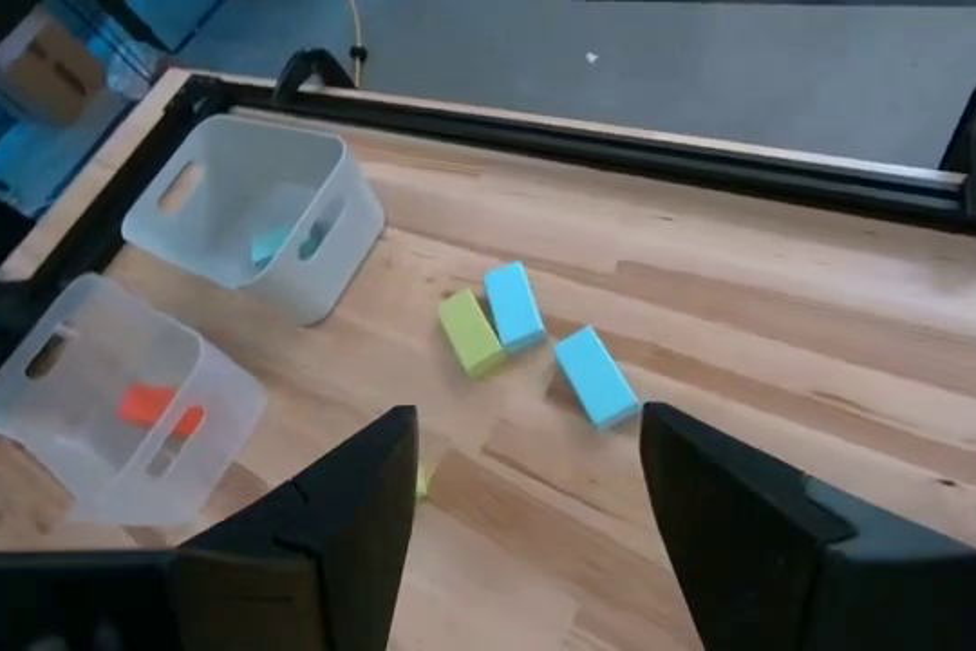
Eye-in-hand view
Operator: Which of the longer green block @ (467, 328) or the orange block @ (147, 400) would a right-to-left scan of the image pass over second?
Robot: The orange block
Operator: In Hebrew reading order, which of the orange block @ (147, 400) or the longer green block @ (467, 328) would be read first?
Robot: The longer green block
